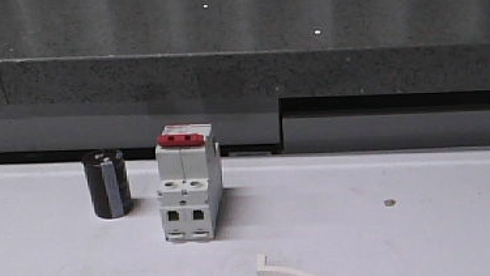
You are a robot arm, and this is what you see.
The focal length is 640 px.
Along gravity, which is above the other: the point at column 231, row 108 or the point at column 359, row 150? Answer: It's the point at column 231, row 108.
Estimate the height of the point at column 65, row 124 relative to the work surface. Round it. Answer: Its height is 3 cm.
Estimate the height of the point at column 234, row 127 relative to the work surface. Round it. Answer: Its height is 3 cm.
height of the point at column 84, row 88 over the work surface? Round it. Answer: Its height is 7 cm.
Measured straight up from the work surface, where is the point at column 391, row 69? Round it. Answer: Its height is 8 cm.
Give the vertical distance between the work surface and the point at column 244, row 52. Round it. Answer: Its height is 9 cm.
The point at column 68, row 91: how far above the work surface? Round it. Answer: It's 7 cm up.
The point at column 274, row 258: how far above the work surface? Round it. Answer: It's 0 cm up.
